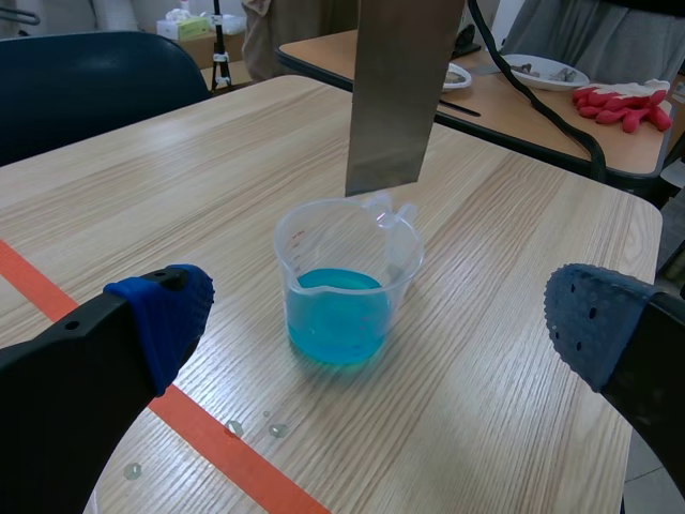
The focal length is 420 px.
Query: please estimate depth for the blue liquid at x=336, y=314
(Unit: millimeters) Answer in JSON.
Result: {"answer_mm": 262}
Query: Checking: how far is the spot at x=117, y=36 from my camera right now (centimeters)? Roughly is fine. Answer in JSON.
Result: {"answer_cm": 54}
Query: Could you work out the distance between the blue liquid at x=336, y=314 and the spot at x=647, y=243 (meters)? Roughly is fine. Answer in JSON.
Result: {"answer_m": 0.38}
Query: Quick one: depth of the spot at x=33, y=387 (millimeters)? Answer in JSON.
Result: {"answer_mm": 62}
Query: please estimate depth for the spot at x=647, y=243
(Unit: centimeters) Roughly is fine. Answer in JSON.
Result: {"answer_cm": 45}
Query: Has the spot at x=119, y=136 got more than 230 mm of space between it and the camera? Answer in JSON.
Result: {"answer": true}
